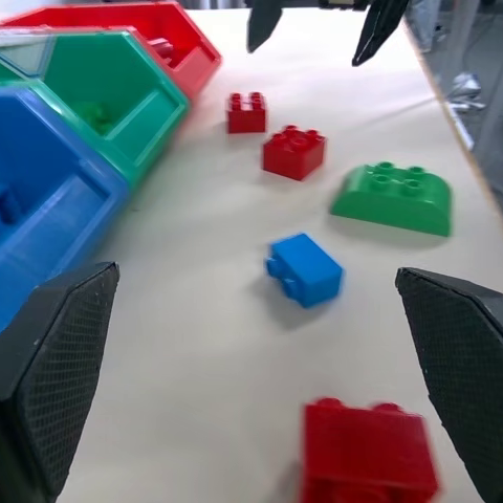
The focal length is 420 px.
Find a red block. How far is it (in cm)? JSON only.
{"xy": [293, 152], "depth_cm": 25.9}
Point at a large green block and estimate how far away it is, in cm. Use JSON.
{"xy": [126, 128], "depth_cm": 23.7}
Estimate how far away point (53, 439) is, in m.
0.065
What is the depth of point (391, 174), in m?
0.229
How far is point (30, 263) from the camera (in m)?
0.154
